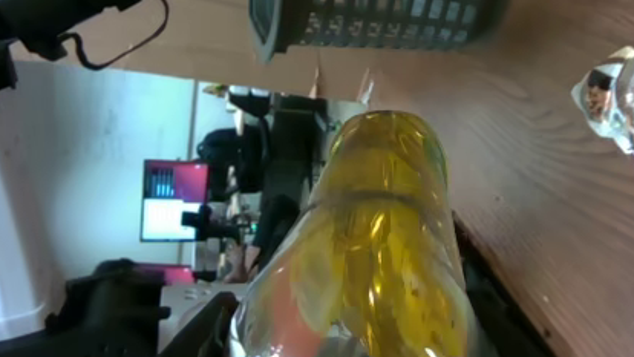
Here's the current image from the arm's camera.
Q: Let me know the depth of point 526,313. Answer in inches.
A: 20.3 in
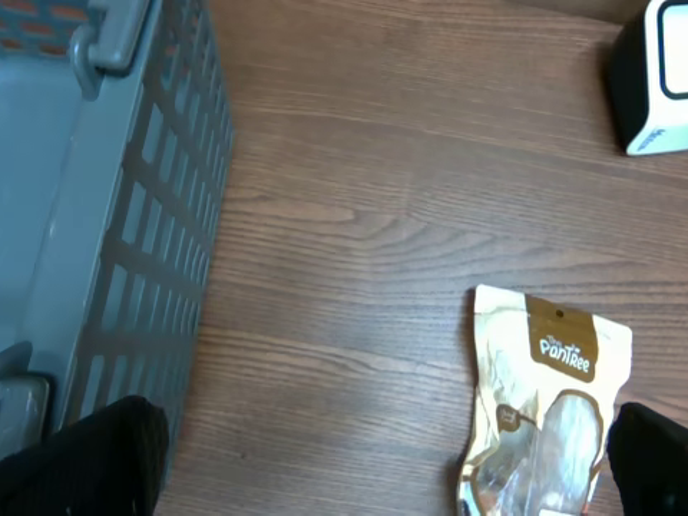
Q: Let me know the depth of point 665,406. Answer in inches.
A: 15.3 in
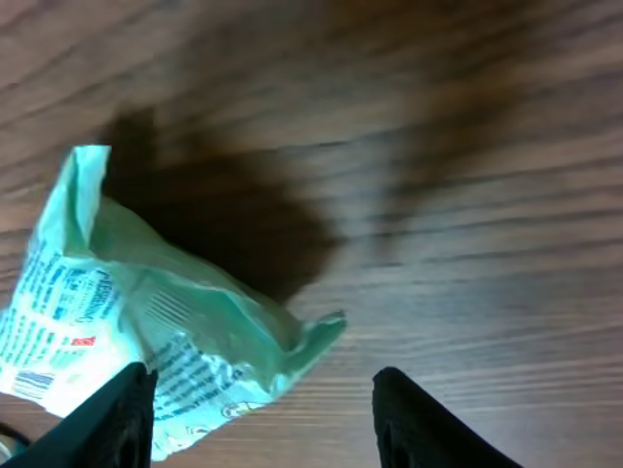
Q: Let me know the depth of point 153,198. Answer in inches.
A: 4.1 in
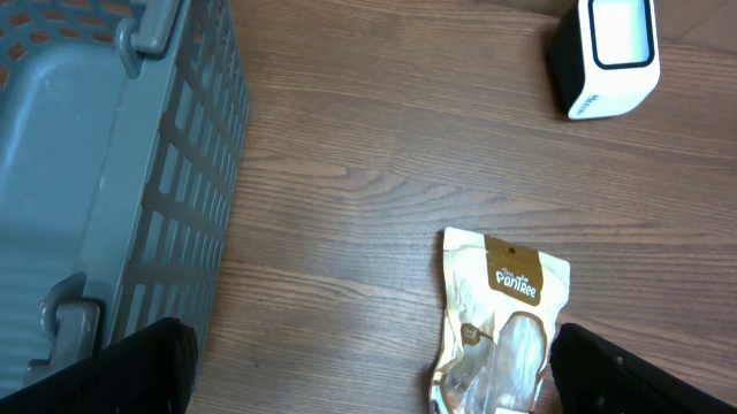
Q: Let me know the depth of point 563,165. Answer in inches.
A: 17.5 in
